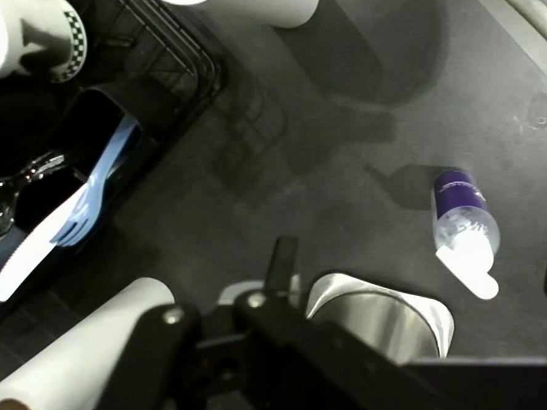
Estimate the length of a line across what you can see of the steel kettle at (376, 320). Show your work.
Real span ≈ 16.4 cm
Opposite edges: (308, 301), (451, 341)
Apparent span = sqrt((451 - 308)^2 + (341 - 301)^2) = 148 px
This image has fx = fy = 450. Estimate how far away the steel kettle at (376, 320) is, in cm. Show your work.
Depth = focal length * real span / apparent span = 450 * 16.4 / 148 = 49.9 cm
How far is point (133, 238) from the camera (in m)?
0.561
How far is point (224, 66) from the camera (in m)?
0.474
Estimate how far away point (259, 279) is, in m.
0.541
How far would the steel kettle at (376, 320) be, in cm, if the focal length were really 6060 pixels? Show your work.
Depth = focal length * real span / apparent span = 6060 * 16.4 / 148 = 671.5 cm
